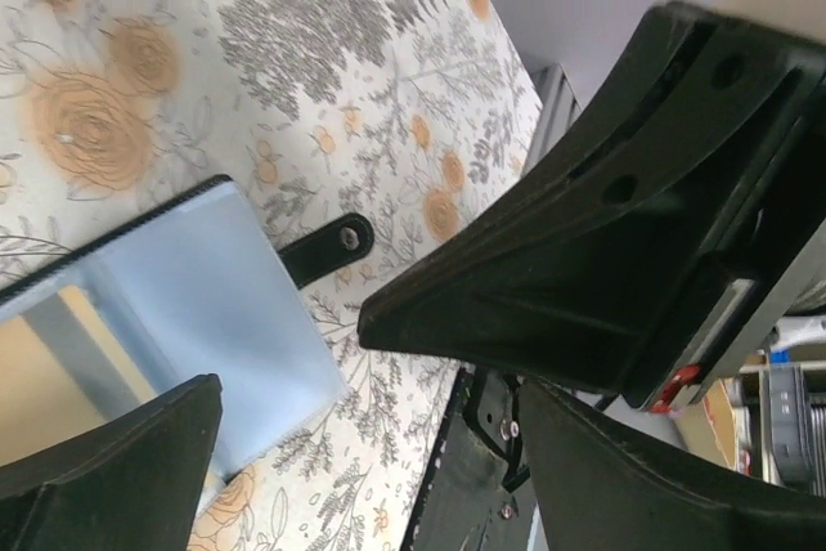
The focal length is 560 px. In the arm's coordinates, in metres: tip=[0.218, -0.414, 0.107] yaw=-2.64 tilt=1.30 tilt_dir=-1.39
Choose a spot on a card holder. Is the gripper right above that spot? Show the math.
Card holder: at (169, 305)
Spot straight below the gripper: (182, 408)
Offset right in the image ≈ -0.016 m
Offset up in the image ≈ 0.035 m
Image right, in the arm's axes = (cos(yaw), sin(yaw)) = (cos(-2.64), sin(-2.64)) = (-0.877, -0.481)
Image up, in the arm's axes = (-sin(yaw), cos(yaw)) = (0.481, -0.877)
Move = offset right * image right + offset up * image up = -0.016 * (-0.877, -0.481) + 0.035 * (0.481, -0.877) = (0.031, -0.023) m
Goal = tip + move = (0.218, -0.414) + (0.031, -0.023) = (0.249, -0.437) m
Length of the move = sqrt(0.031^2 + (-0.023)^2) = 0.039 m
Lined up (within 0.02 m)? 0.039 >= 0.02, so no
